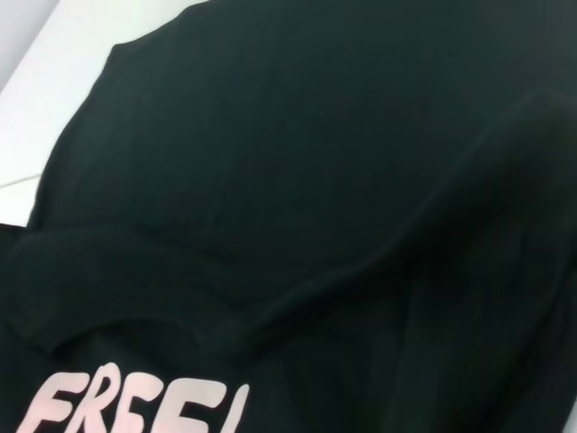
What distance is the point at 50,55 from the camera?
0.816 metres

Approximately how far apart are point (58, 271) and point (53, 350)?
0.073 m

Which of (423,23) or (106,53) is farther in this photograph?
(106,53)

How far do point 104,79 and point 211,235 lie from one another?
350mm

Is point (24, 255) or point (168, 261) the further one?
point (24, 255)

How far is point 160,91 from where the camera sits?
0.533 m

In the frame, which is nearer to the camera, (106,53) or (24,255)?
(24,255)

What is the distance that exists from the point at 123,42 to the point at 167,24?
0.083 metres

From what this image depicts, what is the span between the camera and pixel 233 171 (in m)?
0.395

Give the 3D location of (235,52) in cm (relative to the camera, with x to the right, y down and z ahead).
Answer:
(-5.2, -14.9, 49.3)

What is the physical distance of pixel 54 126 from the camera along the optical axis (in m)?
0.647

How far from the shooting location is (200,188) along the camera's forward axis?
0.407 meters

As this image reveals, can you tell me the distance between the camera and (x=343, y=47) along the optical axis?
1.335ft

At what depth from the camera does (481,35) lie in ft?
1.093

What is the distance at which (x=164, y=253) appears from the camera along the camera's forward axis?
0.382 m

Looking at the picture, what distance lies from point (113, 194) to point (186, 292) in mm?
167

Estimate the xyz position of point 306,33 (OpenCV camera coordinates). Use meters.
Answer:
(0.010, -0.150, 0.446)
